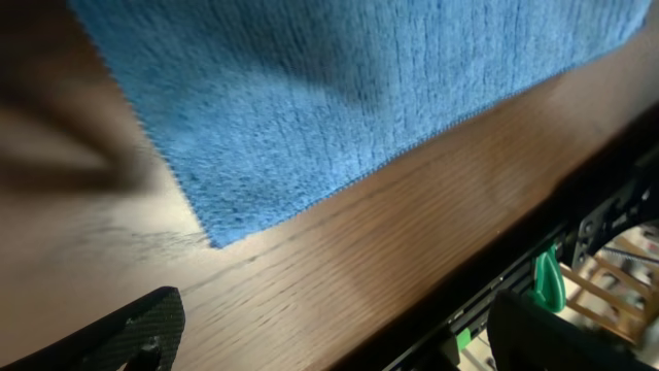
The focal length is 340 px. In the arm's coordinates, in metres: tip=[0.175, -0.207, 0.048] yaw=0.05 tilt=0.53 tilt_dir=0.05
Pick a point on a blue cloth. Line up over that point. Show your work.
Blue cloth: at (286, 91)
Where the gripper would land: (266, 222)
Gap right in the picture ≈ 0.013 m
Gap up in the picture ≈ 0.050 m
Picture right, in the arm's axes = (cos(yaw), sin(yaw)) = (cos(0.05), sin(0.05)) = (0.999, 0.050)
Picture up, in the arm's axes = (-sin(yaw), cos(yaw)) = (-0.050, 0.999)
Move = gap right × picture right + gap up × picture up = 0.013 × (0.999, 0.050) + 0.050 × (-0.050, 0.999) = (0.010, 0.051) m
Target = tip + move = (0.175, -0.207) + (0.010, 0.051) = (0.185, -0.156) m
Length of the move = √(0.010² + 0.051²) = 0.052 m
Lined up before the move (within 0.02 m)? 0.052 ≥ 0.02, so no
